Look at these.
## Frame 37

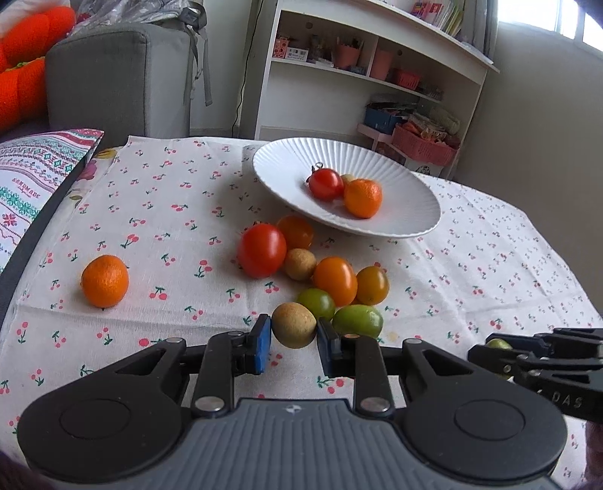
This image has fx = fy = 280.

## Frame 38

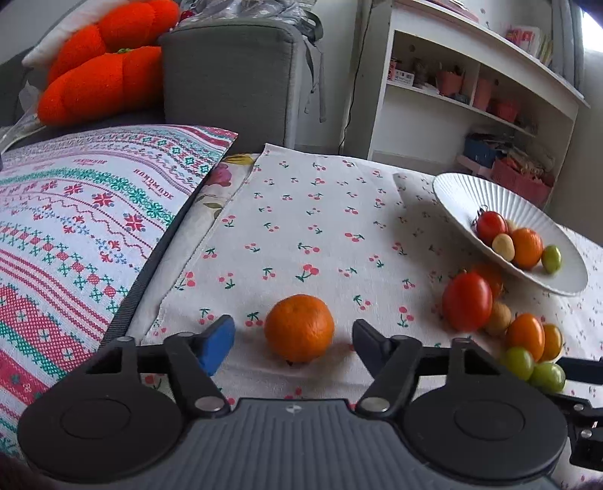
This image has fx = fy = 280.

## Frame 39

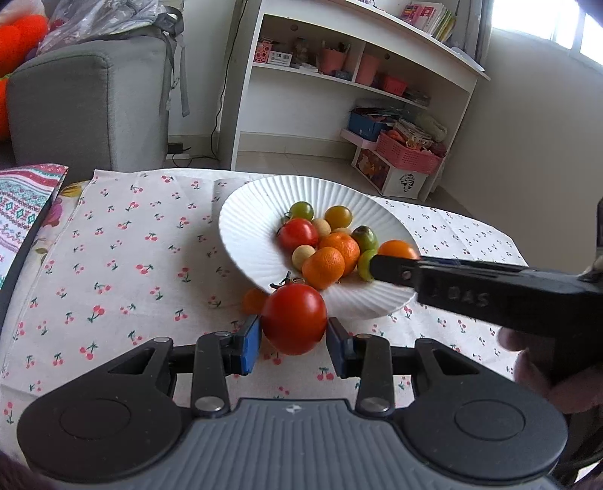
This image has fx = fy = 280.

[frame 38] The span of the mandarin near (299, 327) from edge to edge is 38 mm.
